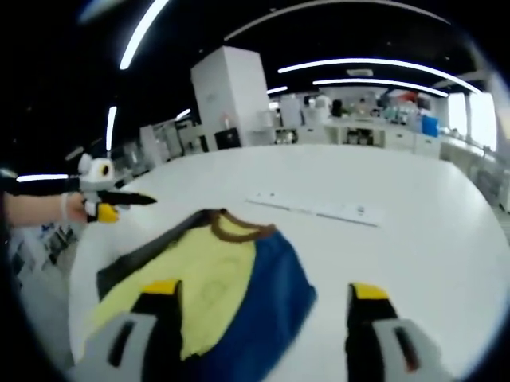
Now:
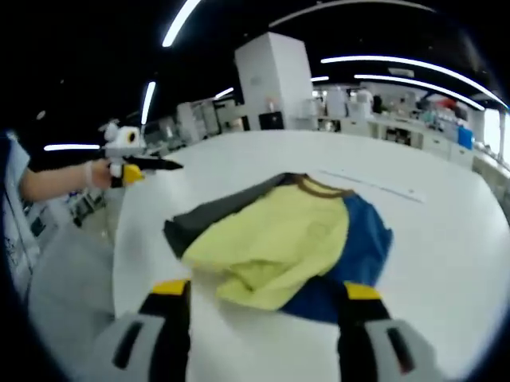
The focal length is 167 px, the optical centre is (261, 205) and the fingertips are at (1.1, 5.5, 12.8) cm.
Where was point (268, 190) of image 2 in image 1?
[181, 235]
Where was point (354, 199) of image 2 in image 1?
[270, 241]
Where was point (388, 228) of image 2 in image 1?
[309, 286]
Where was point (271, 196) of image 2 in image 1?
[180, 243]
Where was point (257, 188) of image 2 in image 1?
[170, 233]
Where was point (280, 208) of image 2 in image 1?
[183, 260]
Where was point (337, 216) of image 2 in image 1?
[240, 270]
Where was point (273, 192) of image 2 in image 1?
[185, 237]
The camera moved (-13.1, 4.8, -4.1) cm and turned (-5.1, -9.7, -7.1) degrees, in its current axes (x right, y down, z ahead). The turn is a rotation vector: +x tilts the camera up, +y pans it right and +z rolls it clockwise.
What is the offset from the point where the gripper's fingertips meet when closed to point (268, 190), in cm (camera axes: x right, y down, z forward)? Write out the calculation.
Match in image 1: (181, 235)
Lens distortion: too large to triangulate
Depth ≈ 37.6 cm
Right of the camera = (x - centre x) × depth / focal length = (268 - 261) × 37.6 / 167 = 1.6 cm
Down from the camera = (y - centre y) × depth / focal length = (190 - 205) × 37.6 / 167 = -3.4 cm
From the fingertips = (right, down, depth) - fingertips = (1.6, -3.4, 37.6) - (1.1, 5.5, 12.8) = (0.5, -8.9, 24.8) cm
If I closed now, would that point be between the fingertips? no
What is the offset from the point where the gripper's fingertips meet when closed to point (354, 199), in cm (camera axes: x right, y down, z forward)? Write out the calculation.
Match in image 1: (270, 241)
Lens distortion: too large to triangulate
Depth ≈ 29.4 cm
Right of the camera ≈ 18.2 cm
Down from the camera ≈ -1.2 cm
From the fingertips = (right, down, depth) - fingertips = (18.2, -1.2, 29.4) - (1.1, 5.5, 12.8) = (17.1, -6.7, 16.6) cm
If I closed now, would that point be between the fingertips? no
